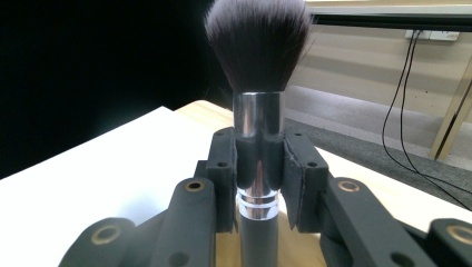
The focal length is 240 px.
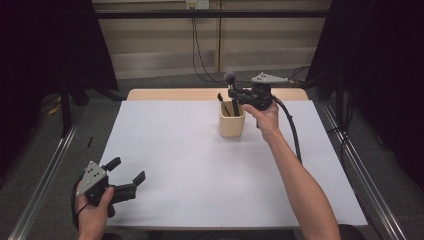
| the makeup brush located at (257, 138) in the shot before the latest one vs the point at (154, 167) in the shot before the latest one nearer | The makeup brush located at (257, 138) in the shot before the latest one. |
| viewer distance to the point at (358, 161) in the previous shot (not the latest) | 1.3 m. |
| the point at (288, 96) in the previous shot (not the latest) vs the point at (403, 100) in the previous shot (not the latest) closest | The point at (403, 100) in the previous shot (not the latest). |
